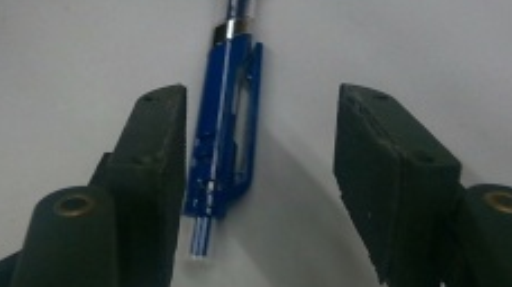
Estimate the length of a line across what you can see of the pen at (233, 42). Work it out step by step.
Actual size ≈ 1.4 cm
Edges: (211, 40), (262, 46)
Apparent size = √((262 − 211)² + (46 − 40)²) = 51 px
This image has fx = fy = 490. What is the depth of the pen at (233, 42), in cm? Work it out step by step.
Depth = focal length × actual size / apparent size = 490 × 1.4 / 51 = 13.5 cm
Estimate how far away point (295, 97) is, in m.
0.130
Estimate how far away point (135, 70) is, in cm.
14.2
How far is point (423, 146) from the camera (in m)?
0.073
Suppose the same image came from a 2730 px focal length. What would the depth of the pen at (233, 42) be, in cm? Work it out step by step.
Depth = focal length × actual size / apparent size = 2730 × 1.4 / 51 = 74.9 cm
